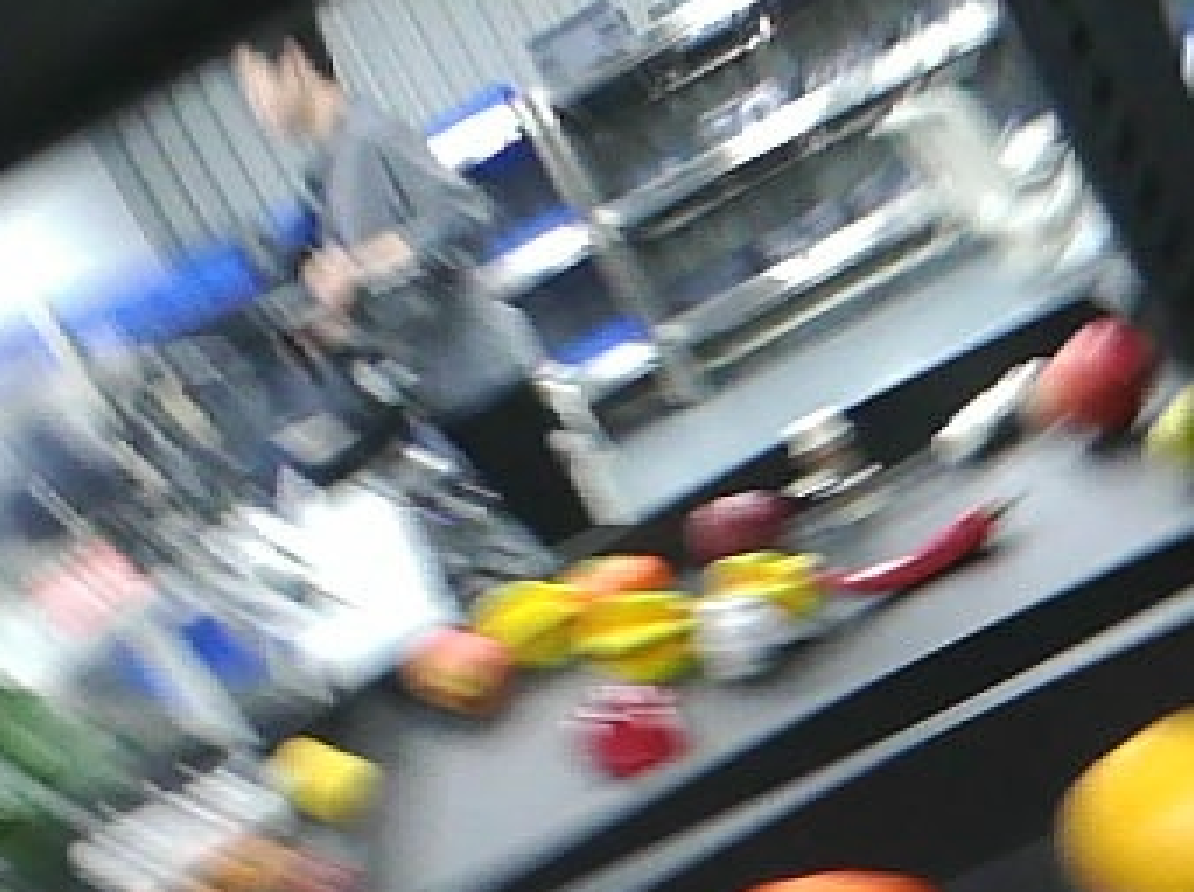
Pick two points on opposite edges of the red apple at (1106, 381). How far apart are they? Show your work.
Real span ≈ 7.7 cm
Endpoints: (1047, 360), (1143, 395)
Apparent span = sqrt((1143 - 1047)^2 + (395 - 360)^2) = 102 px
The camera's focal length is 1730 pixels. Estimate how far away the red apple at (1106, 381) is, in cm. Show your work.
Distance from the camera = focal length * real span / apparent span = 1730 * 7.7 / 102 = 130.6 cm
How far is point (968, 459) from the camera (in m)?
1.51
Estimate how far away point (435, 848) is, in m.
1.30
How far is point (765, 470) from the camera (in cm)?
157.7
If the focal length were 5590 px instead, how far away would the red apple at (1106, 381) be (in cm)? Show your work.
Distance from the camera = focal length * real span / apparent span = 5590 * 7.7 / 102 = 422.0 cm
